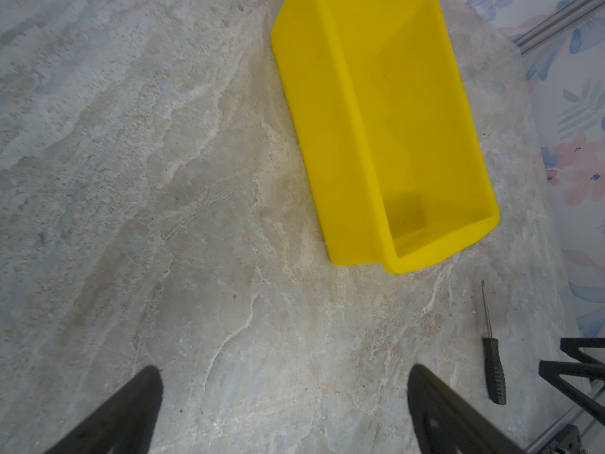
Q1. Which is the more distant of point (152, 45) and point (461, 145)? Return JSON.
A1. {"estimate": "point (461, 145)"}

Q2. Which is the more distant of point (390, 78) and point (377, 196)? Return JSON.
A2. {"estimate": "point (390, 78)"}

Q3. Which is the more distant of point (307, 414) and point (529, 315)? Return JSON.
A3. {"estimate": "point (529, 315)"}

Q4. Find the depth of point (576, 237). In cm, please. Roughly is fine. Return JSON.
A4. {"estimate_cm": 60}

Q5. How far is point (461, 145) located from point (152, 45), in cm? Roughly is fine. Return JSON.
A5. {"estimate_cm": 29}

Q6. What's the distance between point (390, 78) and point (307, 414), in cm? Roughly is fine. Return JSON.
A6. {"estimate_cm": 34}

